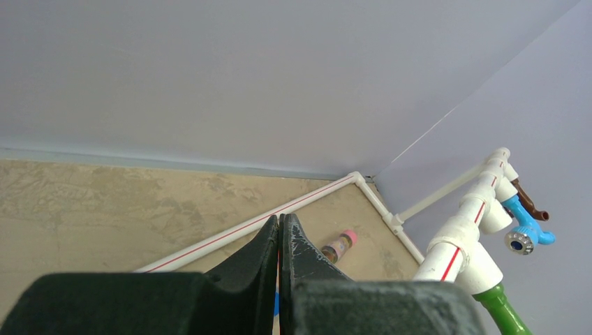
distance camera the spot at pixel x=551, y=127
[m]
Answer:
0.727 m
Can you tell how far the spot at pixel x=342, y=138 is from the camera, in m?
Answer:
0.820 m
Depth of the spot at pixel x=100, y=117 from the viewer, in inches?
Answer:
19.7 in
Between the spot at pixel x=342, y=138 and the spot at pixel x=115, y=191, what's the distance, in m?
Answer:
0.548 m
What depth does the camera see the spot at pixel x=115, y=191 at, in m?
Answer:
0.486 m
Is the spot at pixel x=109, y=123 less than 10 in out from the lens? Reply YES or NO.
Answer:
NO
